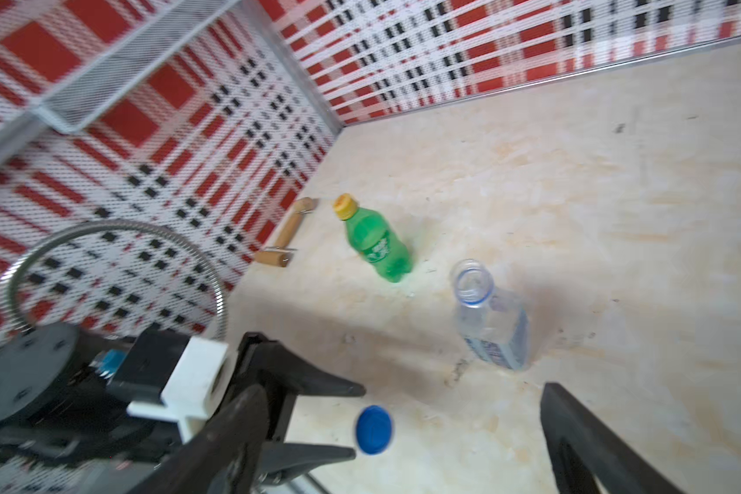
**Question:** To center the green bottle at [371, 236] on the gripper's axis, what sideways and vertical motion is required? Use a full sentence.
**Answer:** The sideways and vertical offset from the gripper's axis to the green bottle at [371, 236] is 48 mm to the left and 89 mm down.

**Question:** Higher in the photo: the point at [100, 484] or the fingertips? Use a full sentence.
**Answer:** The fingertips are higher in the photo.

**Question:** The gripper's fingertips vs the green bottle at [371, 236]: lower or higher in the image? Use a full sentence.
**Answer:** The gripper's fingertips are lower in the image.

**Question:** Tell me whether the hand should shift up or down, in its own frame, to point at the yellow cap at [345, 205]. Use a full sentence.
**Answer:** To aim directly at the yellow cap at [345, 205], the end effector must shift, in its own frame, down.

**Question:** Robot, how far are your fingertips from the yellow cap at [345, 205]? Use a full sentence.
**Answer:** The yellow cap at [345, 205] is located 304 mm from the end effector's fingertips.

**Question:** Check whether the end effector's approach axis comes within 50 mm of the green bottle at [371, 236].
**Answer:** no

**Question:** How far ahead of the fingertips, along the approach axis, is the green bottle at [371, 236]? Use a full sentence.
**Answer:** In the pointing direction, the distance still to close between the jaws and the green bottle at [371, 236] is 298 mm.

